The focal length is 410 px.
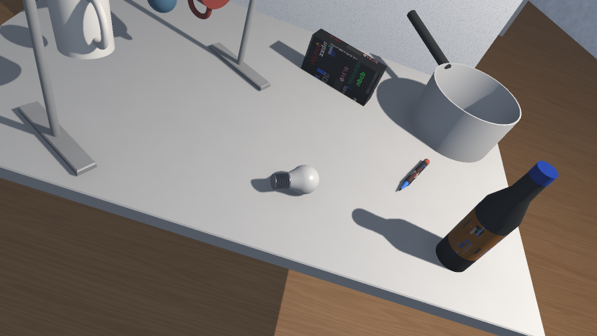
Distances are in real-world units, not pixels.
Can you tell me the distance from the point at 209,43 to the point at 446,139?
549 mm

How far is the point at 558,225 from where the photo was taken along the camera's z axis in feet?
6.850

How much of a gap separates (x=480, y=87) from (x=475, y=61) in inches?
13.77

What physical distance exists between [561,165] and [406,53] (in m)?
1.761

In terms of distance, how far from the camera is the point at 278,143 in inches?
30.08

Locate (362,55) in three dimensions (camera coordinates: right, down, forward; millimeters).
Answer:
(138, -242, 882)

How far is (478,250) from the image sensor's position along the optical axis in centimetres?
63.1

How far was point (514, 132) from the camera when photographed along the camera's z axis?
2.563 meters

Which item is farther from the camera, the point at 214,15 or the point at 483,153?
the point at 214,15

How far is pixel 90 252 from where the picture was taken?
1.330m

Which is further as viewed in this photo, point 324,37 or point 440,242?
point 324,37

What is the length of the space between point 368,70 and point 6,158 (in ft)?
2.145

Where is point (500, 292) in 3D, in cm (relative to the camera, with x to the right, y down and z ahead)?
(33.5, 20.6, 68.1)

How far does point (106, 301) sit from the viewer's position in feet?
4.091

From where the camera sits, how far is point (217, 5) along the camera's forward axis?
695 mm

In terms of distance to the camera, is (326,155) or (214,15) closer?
(326,155)

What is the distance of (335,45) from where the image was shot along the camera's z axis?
34.45 inches
